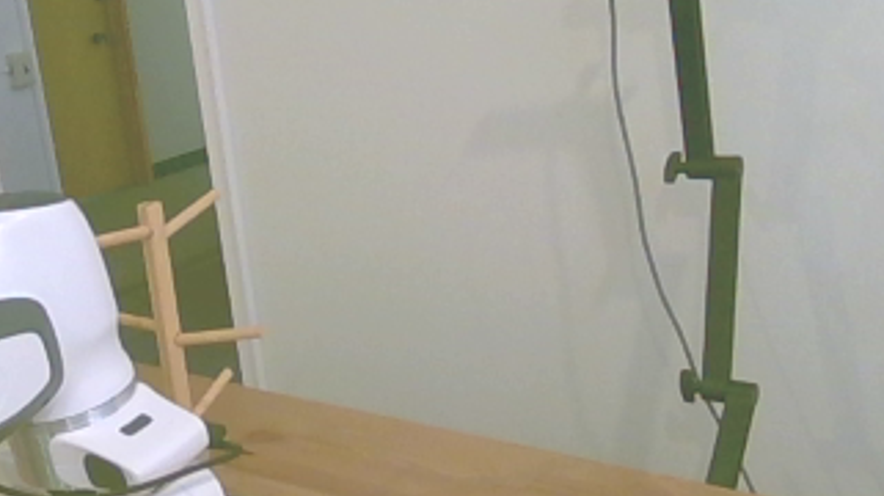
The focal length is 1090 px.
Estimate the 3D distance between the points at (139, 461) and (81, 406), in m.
0.050
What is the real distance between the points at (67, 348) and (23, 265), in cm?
5.7
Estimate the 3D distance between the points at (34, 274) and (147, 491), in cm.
14.0
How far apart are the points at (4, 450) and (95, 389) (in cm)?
12.7
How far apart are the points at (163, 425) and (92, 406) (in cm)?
4.5
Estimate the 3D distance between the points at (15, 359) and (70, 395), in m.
0.064
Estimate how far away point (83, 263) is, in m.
0.641
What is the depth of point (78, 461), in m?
0.644
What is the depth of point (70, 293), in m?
0.632
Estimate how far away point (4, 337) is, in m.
0.583
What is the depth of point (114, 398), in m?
0.661
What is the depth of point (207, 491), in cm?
65.1
